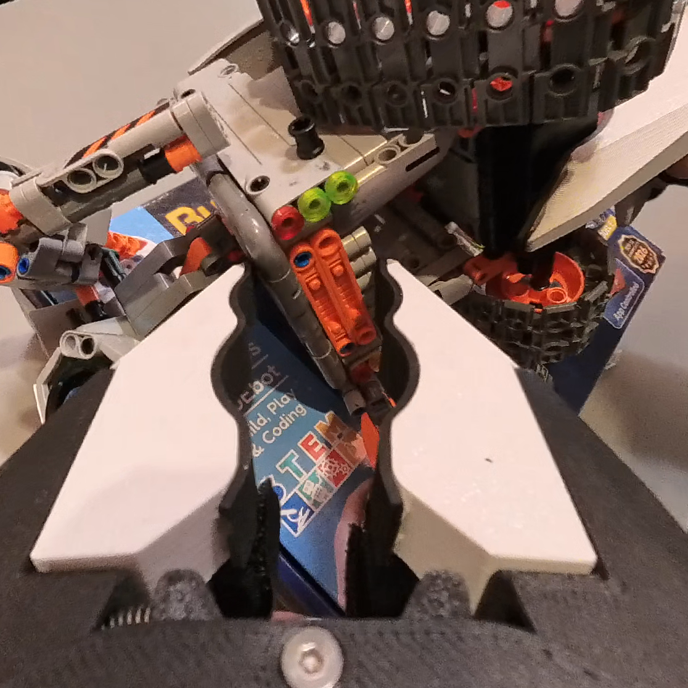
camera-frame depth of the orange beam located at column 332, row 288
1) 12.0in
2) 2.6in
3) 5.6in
3
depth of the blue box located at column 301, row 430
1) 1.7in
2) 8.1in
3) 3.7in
2
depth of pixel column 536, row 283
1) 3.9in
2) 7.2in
2
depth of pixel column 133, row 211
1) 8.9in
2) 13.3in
1
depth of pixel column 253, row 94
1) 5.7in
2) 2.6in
1
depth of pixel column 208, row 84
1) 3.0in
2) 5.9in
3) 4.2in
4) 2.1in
2
